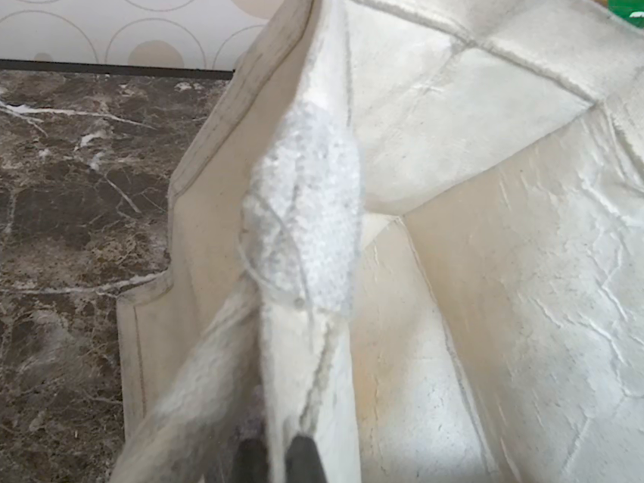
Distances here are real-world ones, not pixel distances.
Between pixel column 472, row 12 and pixel column 136, row 20, the distance is 40.4 centimeters.
Along the camera's viewing axis, pixel column 472, row 12 is 16.9 centimeters out.
Along the camera's viewing axis, pixel column 136, row 20 is 47.0 centimeters out.
Seen from the camera, pixel column 183, row 22 lies at a depth of 48.4 centimeters.
Going straight from pixel column 183, row 22 to pixel column 577, row 90 covers 39.8 centimeters.
